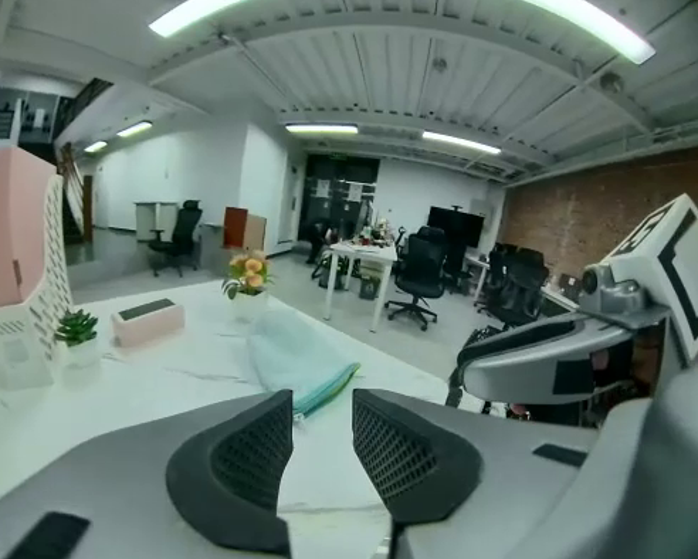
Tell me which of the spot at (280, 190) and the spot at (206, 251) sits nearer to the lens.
The spot at (206, 251).

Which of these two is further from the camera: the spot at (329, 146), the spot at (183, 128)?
The spot at (329, 146).

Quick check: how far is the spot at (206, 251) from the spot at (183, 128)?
About 8.2 feet.

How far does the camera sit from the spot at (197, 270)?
About 9.0 feet.

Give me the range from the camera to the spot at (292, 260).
About 14.3 feet.

